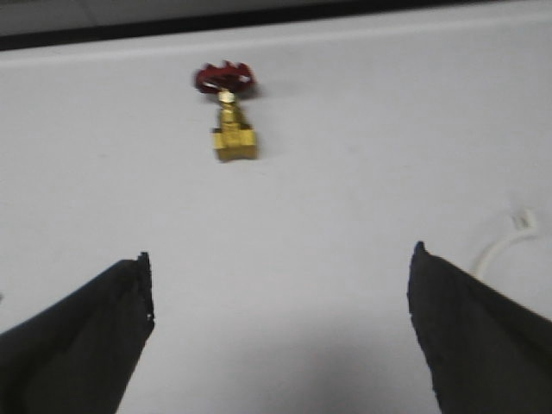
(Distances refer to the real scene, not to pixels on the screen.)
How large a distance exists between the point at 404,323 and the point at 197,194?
19.2 cm

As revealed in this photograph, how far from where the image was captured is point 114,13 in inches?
15.52

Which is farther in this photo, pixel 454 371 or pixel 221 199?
pixel 221 199

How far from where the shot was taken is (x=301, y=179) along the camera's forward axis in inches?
14.13

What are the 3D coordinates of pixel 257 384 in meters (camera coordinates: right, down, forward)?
(-0.014, 0.141, 0.306)

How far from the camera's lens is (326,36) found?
1.334ft

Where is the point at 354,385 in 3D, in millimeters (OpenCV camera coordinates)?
(55, 142, 304)

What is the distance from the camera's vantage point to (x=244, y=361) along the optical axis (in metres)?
0.311

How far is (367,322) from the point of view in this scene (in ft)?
1.046

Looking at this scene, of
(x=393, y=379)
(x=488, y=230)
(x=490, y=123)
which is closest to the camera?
(x=393, y=379)

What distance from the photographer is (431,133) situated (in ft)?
1.219

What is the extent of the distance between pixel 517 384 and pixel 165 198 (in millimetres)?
315

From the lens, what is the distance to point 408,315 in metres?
0.320

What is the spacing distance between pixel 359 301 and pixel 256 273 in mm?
82

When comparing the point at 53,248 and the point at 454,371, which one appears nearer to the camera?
the point at 454,371

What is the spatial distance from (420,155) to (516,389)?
0.311 meters

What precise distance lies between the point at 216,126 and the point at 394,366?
24.0 centimetres

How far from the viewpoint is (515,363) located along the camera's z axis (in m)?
0.071

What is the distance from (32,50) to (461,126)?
403mm

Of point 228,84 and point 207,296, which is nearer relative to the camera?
point 207,296

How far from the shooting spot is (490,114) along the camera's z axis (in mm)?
377

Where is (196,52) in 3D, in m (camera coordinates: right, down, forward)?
(-0.076, -0.128, 0.402)

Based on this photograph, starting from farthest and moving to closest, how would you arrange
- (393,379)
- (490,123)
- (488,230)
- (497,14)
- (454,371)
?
(497,14) → (490,123) → (488,230) → (393,379) → (454,371)
